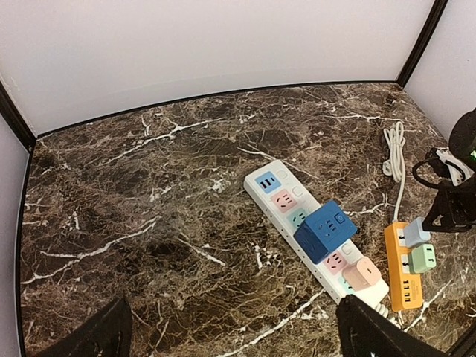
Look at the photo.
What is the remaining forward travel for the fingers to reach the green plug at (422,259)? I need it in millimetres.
Close to 174 millimetres.
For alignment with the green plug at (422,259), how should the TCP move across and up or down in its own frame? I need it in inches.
To center the green plug at (422,259) on the tool axis, the gripper moves 11.7 inches right and 6.2 inches down.
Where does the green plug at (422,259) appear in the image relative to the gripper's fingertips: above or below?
The green plug at (422,259) appears above the gripper's fingertips in the image.
